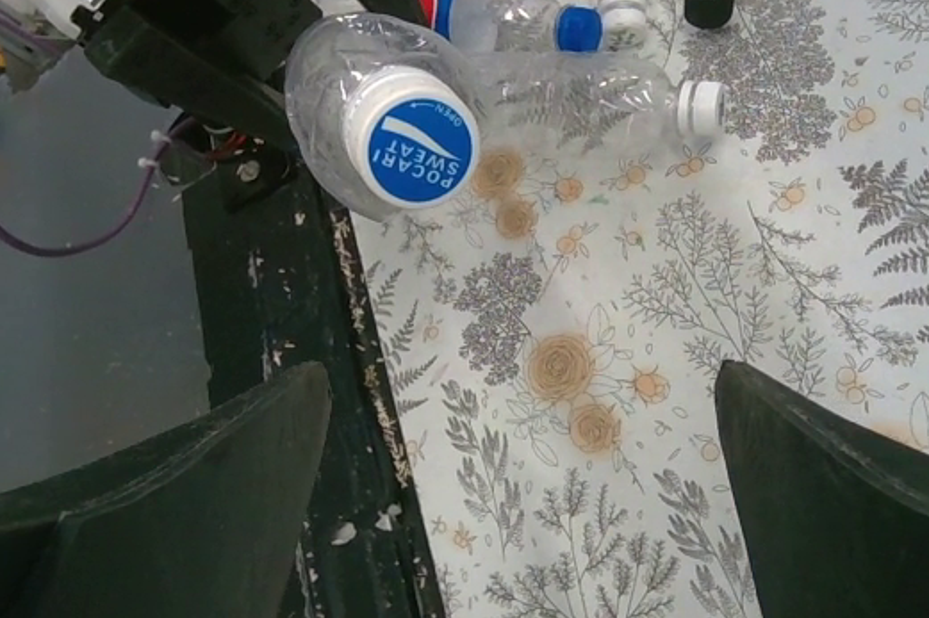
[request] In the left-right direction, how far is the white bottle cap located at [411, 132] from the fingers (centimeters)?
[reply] left 2.5 centimeters
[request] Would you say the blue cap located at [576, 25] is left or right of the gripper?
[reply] right
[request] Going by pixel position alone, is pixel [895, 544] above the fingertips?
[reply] no
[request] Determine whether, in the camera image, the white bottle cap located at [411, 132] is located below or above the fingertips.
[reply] above
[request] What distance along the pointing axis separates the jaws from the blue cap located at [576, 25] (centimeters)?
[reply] approximately 32.5 centimeters
